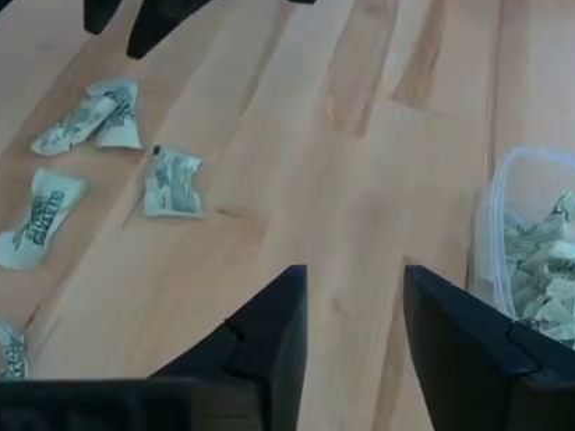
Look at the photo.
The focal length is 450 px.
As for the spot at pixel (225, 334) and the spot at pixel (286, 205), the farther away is the spot at pixel (286, 205).
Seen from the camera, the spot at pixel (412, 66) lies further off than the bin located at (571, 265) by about 0.113 meters.
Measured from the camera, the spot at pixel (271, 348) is 0.068 meters away.
